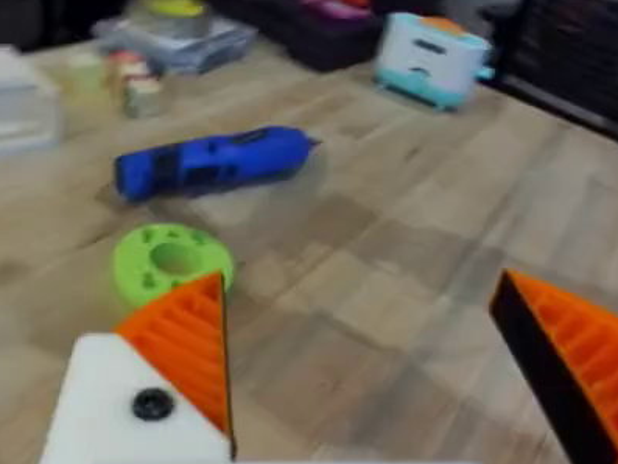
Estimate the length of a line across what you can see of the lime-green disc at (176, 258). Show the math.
Physical size: about 8.8 cm
Opposite edges: (113, 271), (226, 249)
Size in pixels = sqrt((226 - 113)^2 + (271 - 249)^2) = 115 px
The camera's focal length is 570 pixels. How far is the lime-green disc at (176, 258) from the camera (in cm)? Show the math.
Distance = focal length * physical size / size in pixels = 570 * 8.8 / 115 = 43.6 cm
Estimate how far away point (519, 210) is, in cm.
61.0
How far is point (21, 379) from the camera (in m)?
0.334
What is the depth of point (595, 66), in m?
1.528
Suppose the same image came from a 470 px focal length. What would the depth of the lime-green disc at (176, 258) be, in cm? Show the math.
Distance = focal length * physical size / size in pixels = 470 * 8.8 / 115 = 36.0 cm
